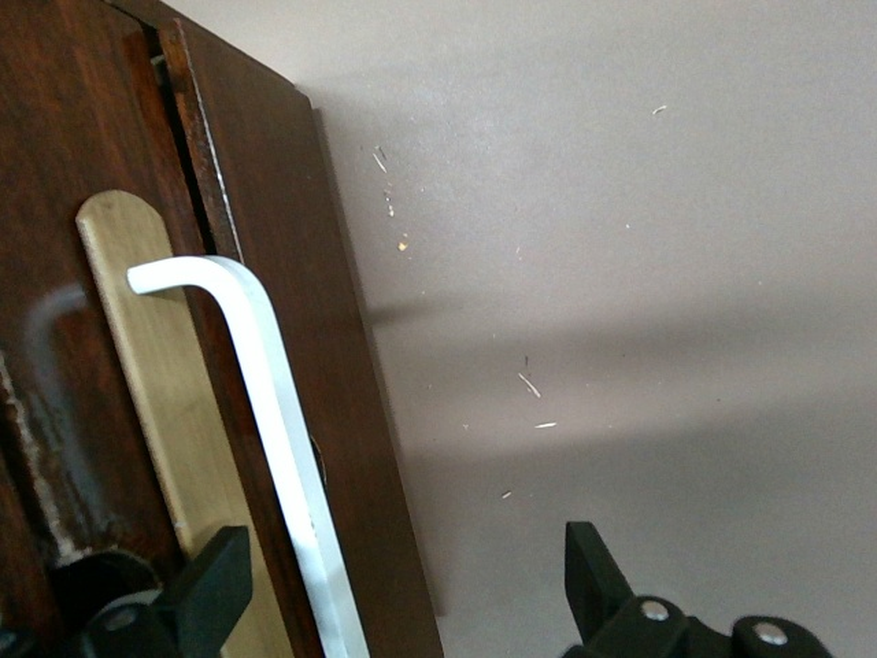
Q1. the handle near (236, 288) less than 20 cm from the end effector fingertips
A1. Yes

